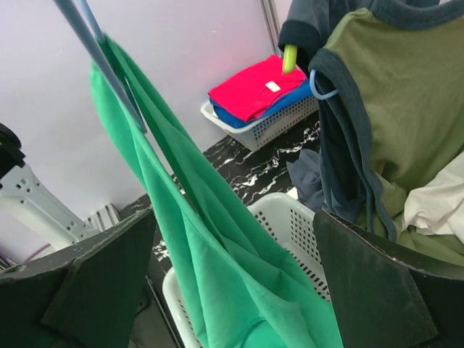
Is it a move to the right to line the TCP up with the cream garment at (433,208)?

Yes.

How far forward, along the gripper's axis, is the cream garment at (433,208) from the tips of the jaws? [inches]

About 5.6 inches, forward only.

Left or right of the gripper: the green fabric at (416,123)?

The green fabric at (416,123)? right.

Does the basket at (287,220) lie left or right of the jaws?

From what I can see, right.

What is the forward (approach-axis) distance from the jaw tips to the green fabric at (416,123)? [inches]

Looks like 6.7 inches.

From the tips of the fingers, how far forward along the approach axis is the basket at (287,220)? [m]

0.192 meters forward.

